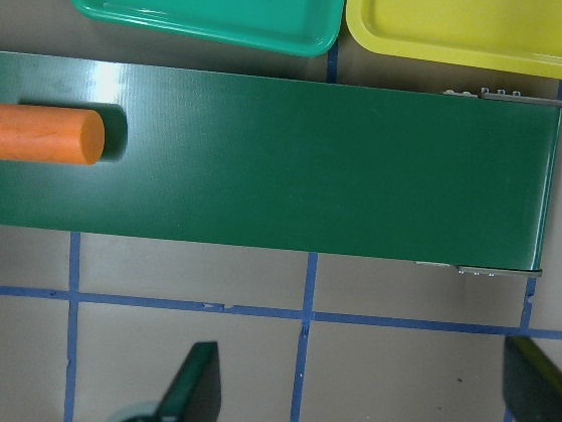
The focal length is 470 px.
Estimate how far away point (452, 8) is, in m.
0.461
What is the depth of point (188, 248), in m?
0.490
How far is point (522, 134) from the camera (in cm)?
41.2
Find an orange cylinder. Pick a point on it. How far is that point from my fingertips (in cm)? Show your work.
Where the fingertips would meet: pixel (358, 349), depth ≈ 16.0 cm
Orange cylinder: pixel (36, 134), depth ≈ 37.3 cm
Ahead = object depth - fingertip depth = 37.3 - 16.0 = 21.3 cm
Right of the fingertips ≈ -24.1 cm
Down from the fingertips ≈ -9.4 cm
Total distance = sqrt(ahead^2 + right^2 + down^2) = sqrt(21.3^2 + (-24.1)^2 + (-9.4)^2) = 33.5 cm
